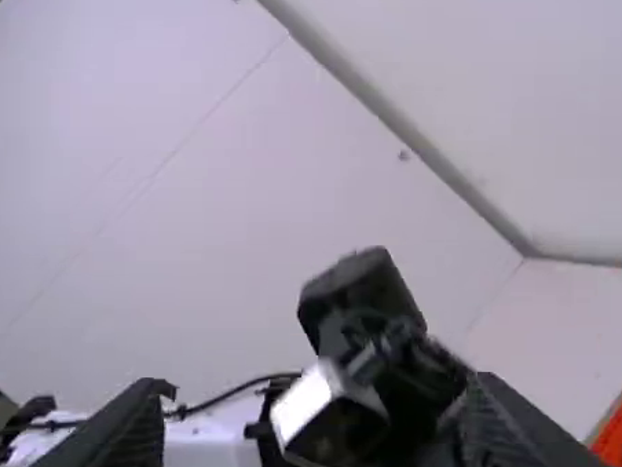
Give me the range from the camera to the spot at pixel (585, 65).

54.2 cm

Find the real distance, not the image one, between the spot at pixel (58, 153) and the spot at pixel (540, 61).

74.5 cm

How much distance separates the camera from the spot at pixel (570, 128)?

64.3 cm

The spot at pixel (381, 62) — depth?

87.8 cm

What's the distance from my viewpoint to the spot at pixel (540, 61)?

58.7 cm

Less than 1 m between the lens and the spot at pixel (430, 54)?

yes

